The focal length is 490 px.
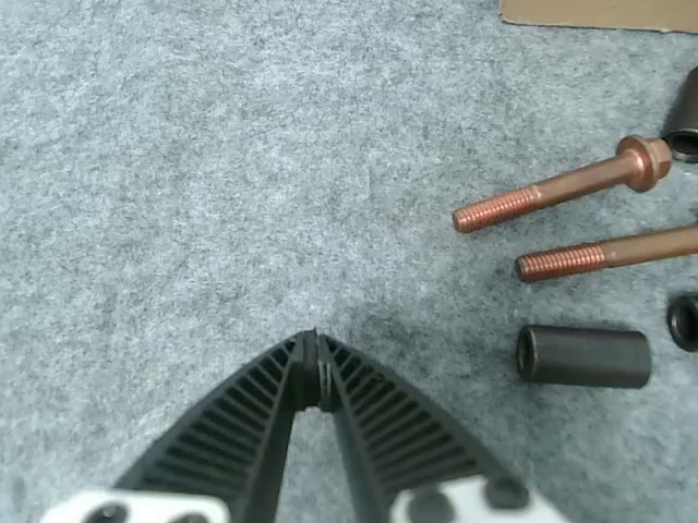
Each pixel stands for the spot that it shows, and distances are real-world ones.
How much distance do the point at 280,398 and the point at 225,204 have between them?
4.15 inches

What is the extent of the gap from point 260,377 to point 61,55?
195 millimetres

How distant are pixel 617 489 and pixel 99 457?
0.158 meters

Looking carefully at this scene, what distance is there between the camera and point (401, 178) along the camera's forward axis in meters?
0.187

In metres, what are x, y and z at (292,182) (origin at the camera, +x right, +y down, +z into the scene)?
(-0.021, -0.030, 0.189)

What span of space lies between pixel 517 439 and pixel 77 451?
13.8 cm

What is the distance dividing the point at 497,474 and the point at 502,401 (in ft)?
0.270

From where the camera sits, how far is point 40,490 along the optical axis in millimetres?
154

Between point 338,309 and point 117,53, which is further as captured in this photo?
point 117,53

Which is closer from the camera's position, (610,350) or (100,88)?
(610,350)

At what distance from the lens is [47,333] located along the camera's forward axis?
0.568 ft

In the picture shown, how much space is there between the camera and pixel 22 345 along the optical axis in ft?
0.565

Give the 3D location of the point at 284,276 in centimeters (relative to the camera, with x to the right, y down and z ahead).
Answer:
(-2.2, 0.5, 17.6)

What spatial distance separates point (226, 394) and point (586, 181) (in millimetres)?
139

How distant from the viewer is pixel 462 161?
0.188 metres

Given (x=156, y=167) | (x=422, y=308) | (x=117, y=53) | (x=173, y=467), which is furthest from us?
(x=117, y=53)

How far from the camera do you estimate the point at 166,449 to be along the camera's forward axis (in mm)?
86

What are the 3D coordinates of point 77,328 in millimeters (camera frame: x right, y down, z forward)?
(-94, 24, 173)

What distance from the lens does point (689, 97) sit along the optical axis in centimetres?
17.7

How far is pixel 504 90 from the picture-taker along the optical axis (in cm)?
19.9

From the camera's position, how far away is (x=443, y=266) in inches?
6.82

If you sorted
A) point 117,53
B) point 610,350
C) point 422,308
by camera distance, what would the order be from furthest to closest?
1. point 117,53
2. point 422,308
3. point 610,350
